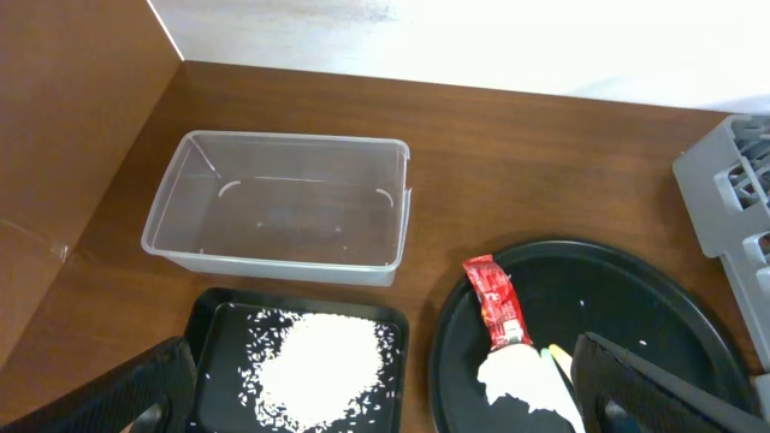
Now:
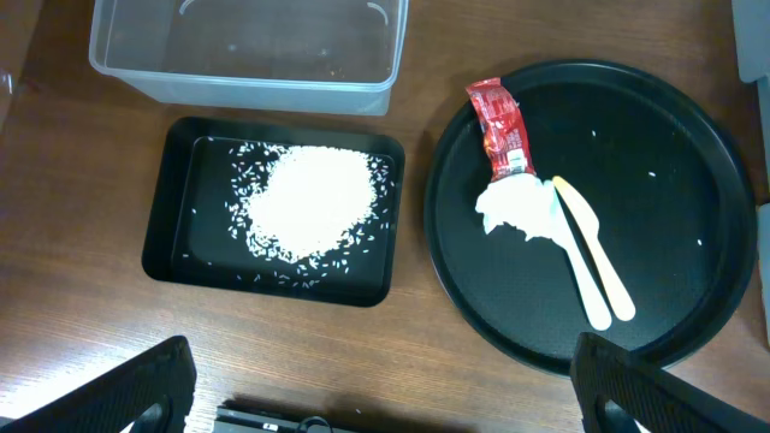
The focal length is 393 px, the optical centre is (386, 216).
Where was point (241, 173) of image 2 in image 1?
[256, 339]
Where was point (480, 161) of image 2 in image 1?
[479, 330]
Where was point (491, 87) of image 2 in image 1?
[484, 262]
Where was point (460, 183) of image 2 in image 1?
[461, 352]
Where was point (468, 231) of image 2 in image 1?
[472, 401]
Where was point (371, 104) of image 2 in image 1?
[378, 277]
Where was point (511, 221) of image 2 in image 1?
[513, 393]
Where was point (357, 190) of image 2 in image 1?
[364, 358]
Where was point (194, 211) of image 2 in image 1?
[208, 376]
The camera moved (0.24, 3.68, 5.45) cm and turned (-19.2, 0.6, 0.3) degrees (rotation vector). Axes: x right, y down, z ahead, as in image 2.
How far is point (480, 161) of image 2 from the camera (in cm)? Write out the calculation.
In image 1: (479, 330)
Lens distortion: small
With the camera's turn undone = (479, 330) rotated by (19.2, -0.6, -0.3) degrees = (471, 195)
Shift in y = 195 - 161 = 34 px
Pixels from centre = 195 - 216 = -21 px
Depth = (focal length · move down - pixels from centre · move ahead) / shift = (393 · 3.68 - (-21) · 5.45) / 34 = (1446.24 - (-114.45)) / 34 = 1560.69 / 34 = 45.9 cm
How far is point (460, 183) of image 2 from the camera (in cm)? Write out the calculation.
In image 1: (461, 352)
Lens distortion: small
With the camera's turn undone = (461, 352) rotated by (19.2, -0.6, -0.3) degrees = (453, 215)
Shift in y = 215 - 183 = 32 px
Pixels from centre = 215 - 216 = -1 px
Depth = (focal length · move down - pixels from centre · move ahead) / shift = (393 · 3.68 - (-1) · 5.45) / 32 = (1446.24 - (-5.45)) / 32 = 1451.69 / 32 = 45.4 cm
